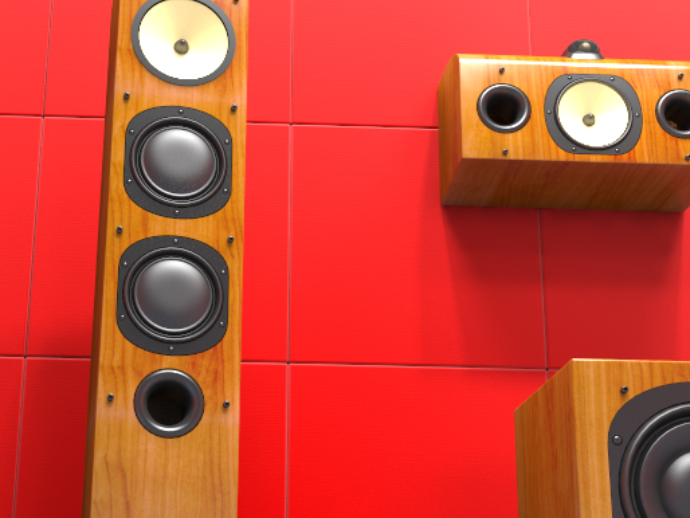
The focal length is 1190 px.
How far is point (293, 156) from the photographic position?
2407mm

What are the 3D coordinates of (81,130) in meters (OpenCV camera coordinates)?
(-0.53, -0.26, 2.38)

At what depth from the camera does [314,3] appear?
2.53m

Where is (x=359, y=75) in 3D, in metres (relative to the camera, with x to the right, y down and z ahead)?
(0.03, -0.38, 2.48)

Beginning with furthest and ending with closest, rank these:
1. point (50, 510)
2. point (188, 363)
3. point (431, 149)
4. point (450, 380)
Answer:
point (431, 149) → point (450, 380) → point (50, 510) → point (188, 363)

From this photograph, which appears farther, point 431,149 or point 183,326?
point 431,149

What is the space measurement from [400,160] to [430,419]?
53 cm

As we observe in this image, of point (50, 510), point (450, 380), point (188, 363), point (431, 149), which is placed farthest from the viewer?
point (431, 149)

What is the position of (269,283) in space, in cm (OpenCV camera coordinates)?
(-15, 5, 231)

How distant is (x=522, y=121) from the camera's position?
87.2 inches

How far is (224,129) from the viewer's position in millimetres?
1823

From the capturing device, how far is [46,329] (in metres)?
2.24

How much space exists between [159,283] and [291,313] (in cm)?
62

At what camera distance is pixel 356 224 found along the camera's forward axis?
7.78 ft

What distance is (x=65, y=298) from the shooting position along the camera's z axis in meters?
2.26

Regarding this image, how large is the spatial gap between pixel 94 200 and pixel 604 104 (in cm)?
99

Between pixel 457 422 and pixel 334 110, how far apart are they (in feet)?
2.23

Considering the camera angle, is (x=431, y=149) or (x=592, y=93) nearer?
(x=592, y=93)

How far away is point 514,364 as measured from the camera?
7.57ft

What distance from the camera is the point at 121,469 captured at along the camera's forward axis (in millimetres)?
1616

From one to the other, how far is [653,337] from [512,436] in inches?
13.8

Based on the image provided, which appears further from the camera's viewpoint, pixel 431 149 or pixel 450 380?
pixel 431 149

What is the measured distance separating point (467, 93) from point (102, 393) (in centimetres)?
95
